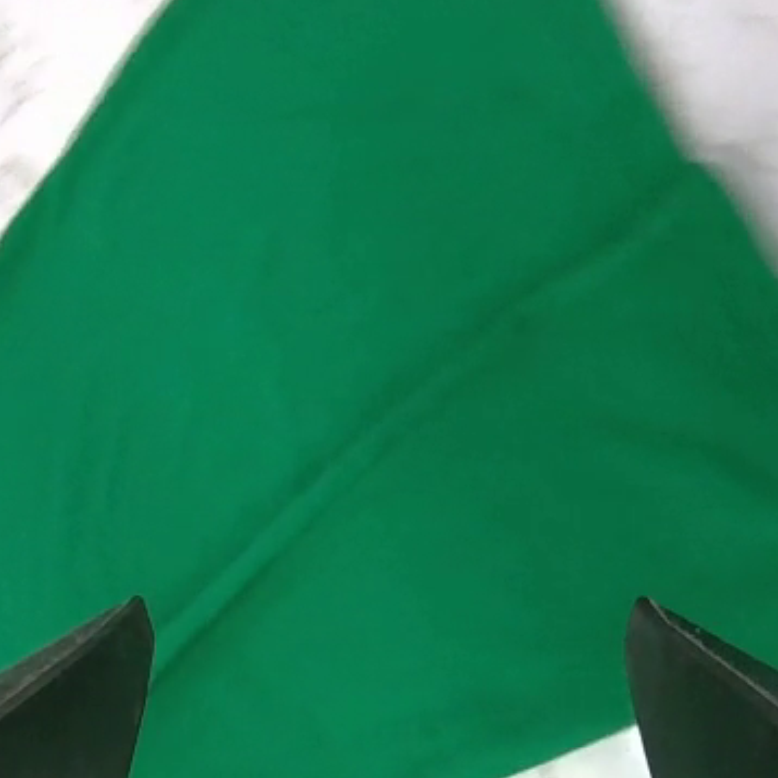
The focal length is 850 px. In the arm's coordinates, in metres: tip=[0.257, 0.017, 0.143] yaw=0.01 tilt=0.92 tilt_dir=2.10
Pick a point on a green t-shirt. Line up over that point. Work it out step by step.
Green t-shirt: pixel (372, 353)
Spot straight below the gripper: (621, 537)
Error right in the picture ~ -0.088 m
Error up in the picture ~ 0.058 m
Picture right, in the arm's axes = (cos(yaw), sin(yaw)) = (cos(0.01), sin(0.01)) = (1.000, 0.010)
Picture up, in the arm's axes = (-sin(yaw), cos(yaw)) = (-0.010, 1.000)
Move = error right * picture right + error up * picture up = -0.088 * (1.000, 0.010) + 0.058 * (-0.010, 1.000) = (-0.089, 0.057) m
New position = tip + move = (0.257, 0.017) + (-0.089, 0.057) = (0.168, 0.074) m
Distance to move = sqrt((-0.089)**2 + 0.057**2) = 0.106 m
Lined up before moving (within 0.02 m)? 0.106 >= 0.02, so no
